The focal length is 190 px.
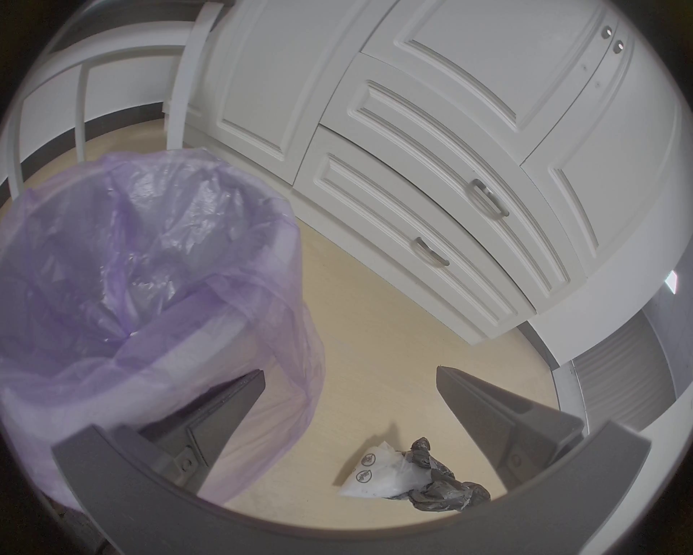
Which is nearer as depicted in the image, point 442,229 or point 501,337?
point 442,229

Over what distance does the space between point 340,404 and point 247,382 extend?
0.282 meters

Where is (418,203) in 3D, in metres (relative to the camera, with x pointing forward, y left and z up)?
(0.390, -0.163, 0.169)

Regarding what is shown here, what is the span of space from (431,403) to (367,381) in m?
0.190

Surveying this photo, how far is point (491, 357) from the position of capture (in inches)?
25.12

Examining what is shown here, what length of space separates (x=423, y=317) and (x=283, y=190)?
566 millimetres

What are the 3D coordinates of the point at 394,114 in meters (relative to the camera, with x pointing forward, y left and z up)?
(0.293, -0.095, 0.326)

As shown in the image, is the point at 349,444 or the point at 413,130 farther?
the point at 413,130

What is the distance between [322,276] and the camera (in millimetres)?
452

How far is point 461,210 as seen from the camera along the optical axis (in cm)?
35.8

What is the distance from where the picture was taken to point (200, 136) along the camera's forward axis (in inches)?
17.74

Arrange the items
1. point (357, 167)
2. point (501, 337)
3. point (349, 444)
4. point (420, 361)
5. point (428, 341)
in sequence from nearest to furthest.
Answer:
point (349, 444), point (357, 167), point (420, 361), point (428, 341), point (501, 337)

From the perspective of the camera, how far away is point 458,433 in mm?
348

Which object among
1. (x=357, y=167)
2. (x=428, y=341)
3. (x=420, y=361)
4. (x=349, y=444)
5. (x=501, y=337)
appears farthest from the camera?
(x=501, y=337)

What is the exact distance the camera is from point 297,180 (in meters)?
0.457

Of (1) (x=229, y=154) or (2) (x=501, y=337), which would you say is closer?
(1) (x=229, y=154)

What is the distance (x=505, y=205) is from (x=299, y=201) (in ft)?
1.689

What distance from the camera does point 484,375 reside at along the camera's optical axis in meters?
0.539

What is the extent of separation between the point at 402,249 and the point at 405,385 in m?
0.329

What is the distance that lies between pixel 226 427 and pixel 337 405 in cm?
28.5

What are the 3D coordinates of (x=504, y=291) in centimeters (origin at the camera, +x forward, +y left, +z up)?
(42.3, -43.6, -3.7)

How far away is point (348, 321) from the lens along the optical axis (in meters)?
0.410

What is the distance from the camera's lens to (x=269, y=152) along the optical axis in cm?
43.2
